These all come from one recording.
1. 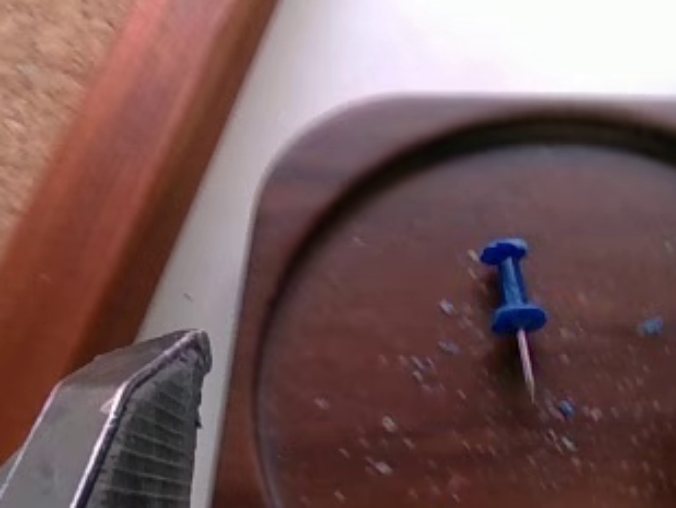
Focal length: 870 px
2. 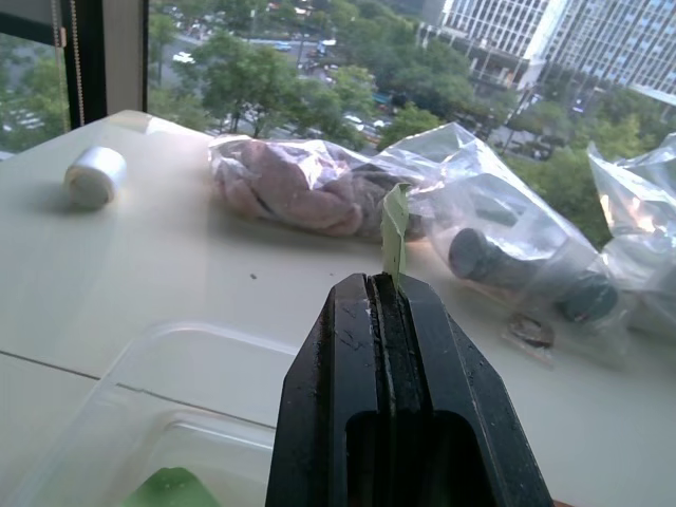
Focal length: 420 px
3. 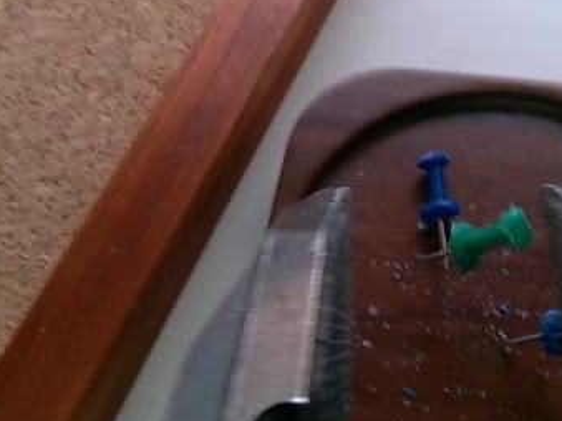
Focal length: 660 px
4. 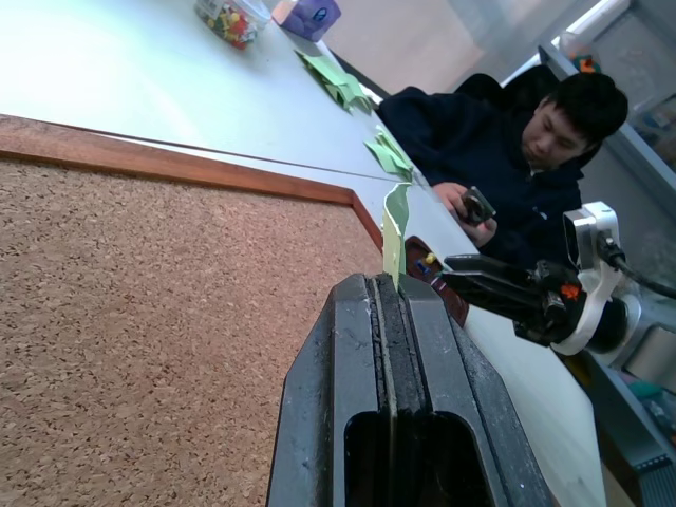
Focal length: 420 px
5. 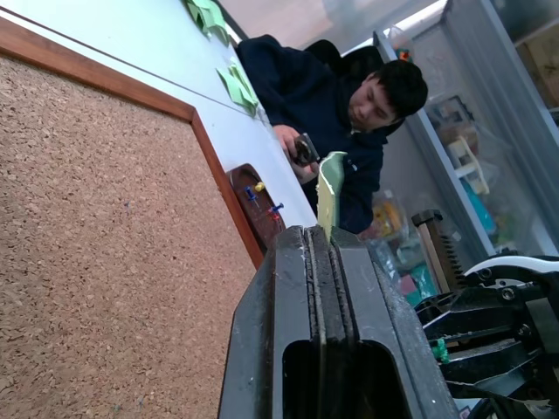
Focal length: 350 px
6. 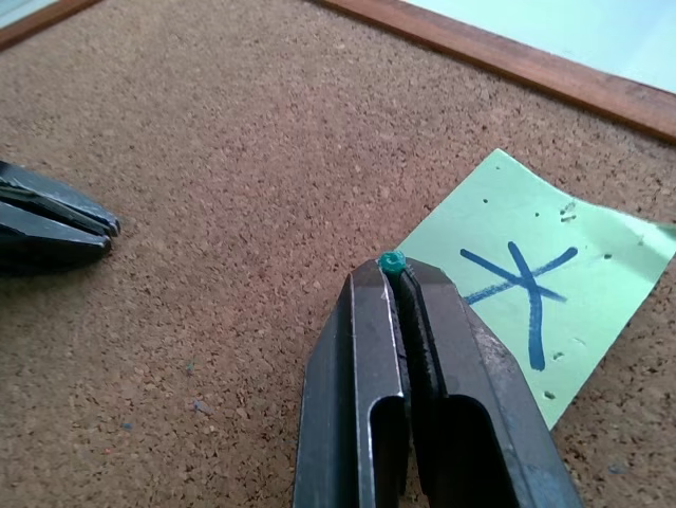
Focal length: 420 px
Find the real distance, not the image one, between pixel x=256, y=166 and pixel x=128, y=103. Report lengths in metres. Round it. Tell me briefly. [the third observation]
Straight-line distance, pixel x=256, y=166 to pixel x=128, y=103: 0.03 m.

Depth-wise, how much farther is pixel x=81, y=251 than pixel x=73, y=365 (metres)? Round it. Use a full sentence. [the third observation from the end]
From the viewpoint, pixel x=81, y=251 is farther than pixel x=73, y=365 by approximately 0.02 m.

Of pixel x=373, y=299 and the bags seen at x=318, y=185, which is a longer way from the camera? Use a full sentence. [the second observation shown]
Between the bags seen at x=318, y=185 and pixel x=373, y=299, the one that lies farther from the camera is the bags seen at x=318, y=185.

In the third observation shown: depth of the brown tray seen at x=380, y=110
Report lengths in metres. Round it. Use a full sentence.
The camera sees the brown tray seen at x=380, y=110 at a depth of 0.13 m.

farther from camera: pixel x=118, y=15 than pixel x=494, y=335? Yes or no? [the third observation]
Yes.

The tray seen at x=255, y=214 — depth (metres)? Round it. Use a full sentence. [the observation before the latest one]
The distance between the lens and the tray seen at x=255, y=214 is 0.33 m.

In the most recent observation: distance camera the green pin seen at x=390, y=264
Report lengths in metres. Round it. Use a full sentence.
Looking through the camera, the green pin seen at x=390, y=264 is about 0.10 m away.

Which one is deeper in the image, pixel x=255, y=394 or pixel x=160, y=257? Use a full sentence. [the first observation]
Seen from the camera, of pixel x=160, y=257 and pixel x=255, y=394 the further one is pixel x=160, y=257.

